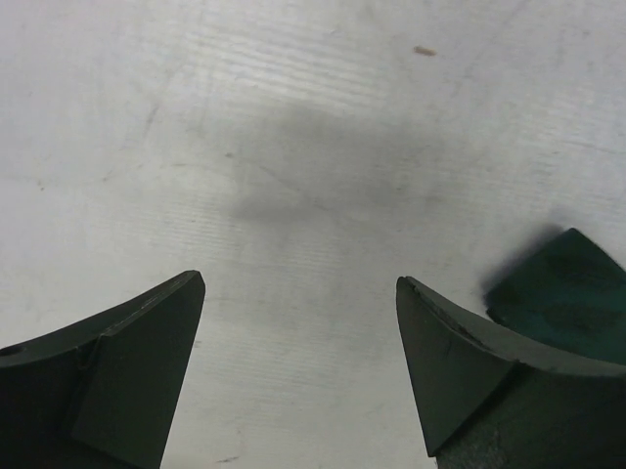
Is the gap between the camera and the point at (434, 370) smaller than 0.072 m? No
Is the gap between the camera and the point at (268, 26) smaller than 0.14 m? No
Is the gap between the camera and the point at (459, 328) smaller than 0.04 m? No
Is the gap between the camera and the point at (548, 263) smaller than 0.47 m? Yes
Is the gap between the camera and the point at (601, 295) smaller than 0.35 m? Yes
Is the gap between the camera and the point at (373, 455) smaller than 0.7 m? Yes
